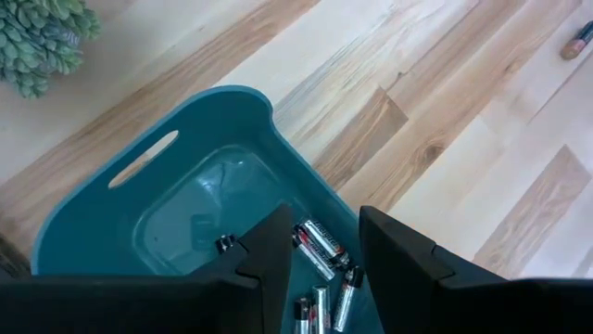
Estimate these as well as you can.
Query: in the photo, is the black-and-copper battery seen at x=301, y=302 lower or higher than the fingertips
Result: Lower.
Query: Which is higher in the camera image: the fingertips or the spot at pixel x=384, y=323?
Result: The fingertips.
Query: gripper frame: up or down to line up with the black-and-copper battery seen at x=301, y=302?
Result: down
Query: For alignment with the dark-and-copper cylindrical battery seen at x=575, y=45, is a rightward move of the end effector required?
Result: Yes.
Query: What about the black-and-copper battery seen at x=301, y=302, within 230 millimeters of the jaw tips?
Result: Yes.
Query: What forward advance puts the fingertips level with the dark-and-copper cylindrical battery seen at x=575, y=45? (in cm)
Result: 23.4
